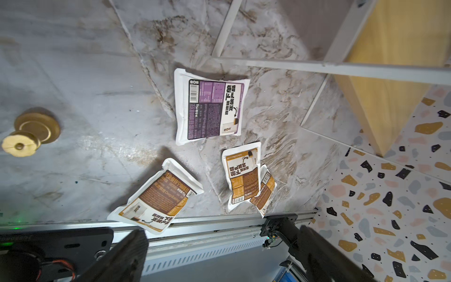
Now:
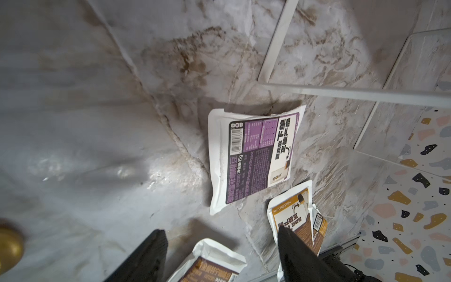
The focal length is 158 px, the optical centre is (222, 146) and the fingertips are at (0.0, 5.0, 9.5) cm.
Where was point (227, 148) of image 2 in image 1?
[188, 97]
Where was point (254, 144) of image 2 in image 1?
[207, 98]
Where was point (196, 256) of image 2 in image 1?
[165, 169]
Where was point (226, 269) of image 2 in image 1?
[186, 185]
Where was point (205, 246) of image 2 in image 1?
[171, 164]
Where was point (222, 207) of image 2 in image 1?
[185, 141]
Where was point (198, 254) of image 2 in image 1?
[166, 168]
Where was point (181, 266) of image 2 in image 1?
[154, 175]
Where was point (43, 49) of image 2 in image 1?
[80, 16]
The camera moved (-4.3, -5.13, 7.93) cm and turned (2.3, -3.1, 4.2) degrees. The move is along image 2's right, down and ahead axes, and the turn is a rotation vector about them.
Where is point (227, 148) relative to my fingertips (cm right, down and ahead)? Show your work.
Same point in image 1: (188, 97)
Lens distortion: small, but non-square pixels can throw off triangulation
Estimated depth ≈ 13.8 cm
Right of the camera = (x − centre x) × depth / focal length = (227 − 222) × 13.8 / 158 = 0.4 cm
Down from the camera = (y − centre y) × depth / focal length = (148 − 146) × 13.8 / 158 = 0.2 cm
Offset = (right, down, depth) − fingertips = (0.4, 0.2, 13.8) − (0.0, 5.0, 9.5) = (0.4, -4.8, 4.3) cm
Is that point where the fingertips would close? no
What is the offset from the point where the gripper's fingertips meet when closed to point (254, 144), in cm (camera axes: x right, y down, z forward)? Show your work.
Same point in image 1: (207, 98)
Lens distortion: small
With the camera's turn undone = (207, 98) rotated by (-2.3, 3.1, -4.2) degrees = (213, 106)
Parallax in x = 213 − 254 = -41 px
Pixels from centre = 213 − 222 = -9 px
Depth = (focal length × move right − pixels from centre × move ahead) / parallax = (158 × (-4.3) − (-9) × 7.93) / (-41) = (-679.4 − (-71.37)) / (-41) = -608.03 / (-41) = 14.8 cm
Right of the camera = (x − centre x) × depth / focal length = (254 − 222) × 14.8 / 158 = 3.0 cm
Down from the camera = (y − centre y) × depth / focal length = (144 − 146) × 14.8 / 158 = -0.2 cm
Offset = (right, down, depth) − fingertips = (3.0, -0.2, 14.8) − (0.0, 5.0, 9.5) = (3.0, -5.2, 5.3) cm
Is that point where the fingertips would close? no
